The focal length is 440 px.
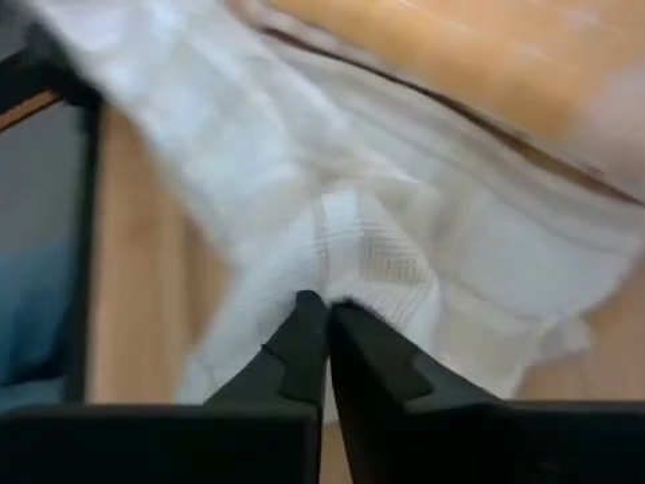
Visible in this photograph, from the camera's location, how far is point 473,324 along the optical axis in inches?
6.55

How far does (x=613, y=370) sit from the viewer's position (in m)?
0.15

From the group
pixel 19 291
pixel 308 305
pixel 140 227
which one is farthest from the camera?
pixel 19 291

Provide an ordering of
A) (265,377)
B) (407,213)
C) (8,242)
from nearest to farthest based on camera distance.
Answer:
(265,377), (407,213), (8,242)

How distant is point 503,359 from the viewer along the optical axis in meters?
0.16

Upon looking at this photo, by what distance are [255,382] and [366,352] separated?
20mm

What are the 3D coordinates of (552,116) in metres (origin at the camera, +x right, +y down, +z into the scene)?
(0.086, -0.047, 0.167)

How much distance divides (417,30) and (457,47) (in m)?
0.02

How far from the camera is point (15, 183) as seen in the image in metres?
1.57

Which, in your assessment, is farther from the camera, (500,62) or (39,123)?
(39,123)

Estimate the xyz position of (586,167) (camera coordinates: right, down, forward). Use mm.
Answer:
(100, -28, 171)

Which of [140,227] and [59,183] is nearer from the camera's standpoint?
[140,227]

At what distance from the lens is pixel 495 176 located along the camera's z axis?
0.19 m

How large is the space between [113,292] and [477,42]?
0.740 feet

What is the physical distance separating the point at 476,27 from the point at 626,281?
4.53 inches

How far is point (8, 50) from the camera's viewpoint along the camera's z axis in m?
2.00

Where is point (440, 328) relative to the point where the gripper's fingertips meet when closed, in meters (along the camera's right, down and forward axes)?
(0.040, 0.014, 0.058)

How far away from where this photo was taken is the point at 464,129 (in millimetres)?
198

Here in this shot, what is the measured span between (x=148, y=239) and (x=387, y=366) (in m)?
0.22

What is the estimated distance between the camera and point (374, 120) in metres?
0.21

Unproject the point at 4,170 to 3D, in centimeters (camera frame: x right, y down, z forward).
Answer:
(-125.2, -28.3, 163.3)

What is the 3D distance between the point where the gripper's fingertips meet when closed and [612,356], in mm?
103

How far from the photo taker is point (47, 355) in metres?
0.55

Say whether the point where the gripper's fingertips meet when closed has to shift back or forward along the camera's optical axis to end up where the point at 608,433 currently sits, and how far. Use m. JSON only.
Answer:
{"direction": "back", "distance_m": 0.072}

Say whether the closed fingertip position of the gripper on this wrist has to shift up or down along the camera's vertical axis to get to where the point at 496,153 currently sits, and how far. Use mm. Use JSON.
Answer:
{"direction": "up", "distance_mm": 57}

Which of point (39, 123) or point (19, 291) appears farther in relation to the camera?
point (39, 123)

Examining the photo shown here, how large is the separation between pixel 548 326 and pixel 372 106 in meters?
0.13
